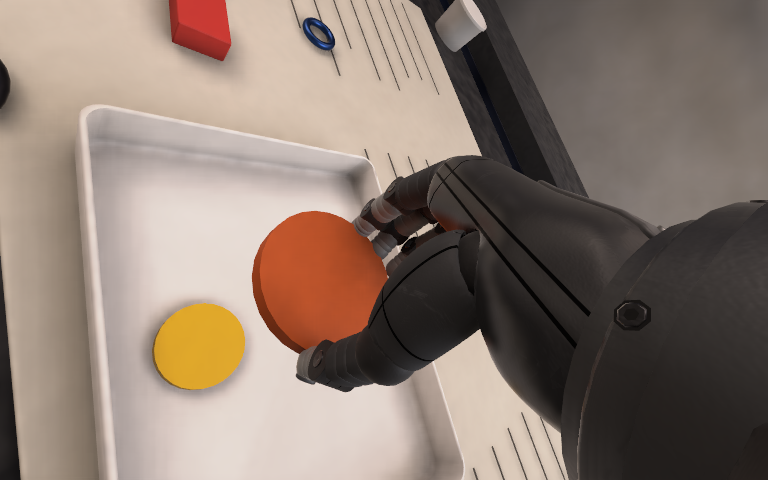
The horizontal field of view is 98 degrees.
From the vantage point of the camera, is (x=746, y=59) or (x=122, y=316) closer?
(x=122, y=316)

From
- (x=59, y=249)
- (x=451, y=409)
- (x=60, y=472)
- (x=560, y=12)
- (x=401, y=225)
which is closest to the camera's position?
(x=401, y=225)

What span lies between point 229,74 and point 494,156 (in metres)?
0.785

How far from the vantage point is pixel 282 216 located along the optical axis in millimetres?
382

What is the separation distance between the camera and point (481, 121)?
103.5cm

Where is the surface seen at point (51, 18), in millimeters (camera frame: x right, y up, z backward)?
(-297, 198, -300)

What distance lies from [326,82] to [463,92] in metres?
0.621

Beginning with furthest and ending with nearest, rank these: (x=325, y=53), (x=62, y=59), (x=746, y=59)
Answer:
(x=746, y=59)
(x=325, y=53)
(x=62, y=59)

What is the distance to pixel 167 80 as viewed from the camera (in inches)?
13.93

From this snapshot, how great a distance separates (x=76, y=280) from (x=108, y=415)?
0.361ft

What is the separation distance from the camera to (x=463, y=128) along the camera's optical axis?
0.848 m

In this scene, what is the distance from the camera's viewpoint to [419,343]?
0.082 metres

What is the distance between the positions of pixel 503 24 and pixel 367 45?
112.1cm

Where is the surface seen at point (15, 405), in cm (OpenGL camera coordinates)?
(-22.7, -10.2, -20.7)

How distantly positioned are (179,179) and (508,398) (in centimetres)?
56.4

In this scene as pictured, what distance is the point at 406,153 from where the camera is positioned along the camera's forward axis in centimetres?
62.1

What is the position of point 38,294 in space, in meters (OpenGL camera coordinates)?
(-0.238, -0.038, -0.231)

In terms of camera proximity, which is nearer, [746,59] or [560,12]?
[746,59]

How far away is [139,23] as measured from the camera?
356 mm

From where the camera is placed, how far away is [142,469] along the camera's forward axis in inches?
9.08

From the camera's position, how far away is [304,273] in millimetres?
143

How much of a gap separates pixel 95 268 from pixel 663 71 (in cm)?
234.3

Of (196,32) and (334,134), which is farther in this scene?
(334,134)
